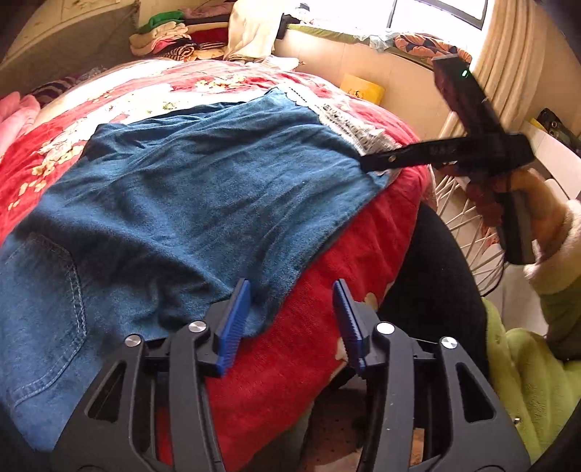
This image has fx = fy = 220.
hey which is further back, the spot at pixel (249, 41) or the spot at pixel (143, 200)
Format: JSON
=> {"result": "spot at pixel (249, 41)"}
Of the two, the spot at pixel (279, 92) and the spot at pixel (391, 250), which is closest to the camera? Format: JSON
=> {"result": "spot at pixel (391, 250)"}
Can you tell how far the spot at pixel (397, 94) is from the camera (cm)? Format: JSON
=> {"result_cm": 118.8}
Let me know whether the spot at pixel (365, 237) is farther from the camera than 10 cm. Format: JSON
=> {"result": true}
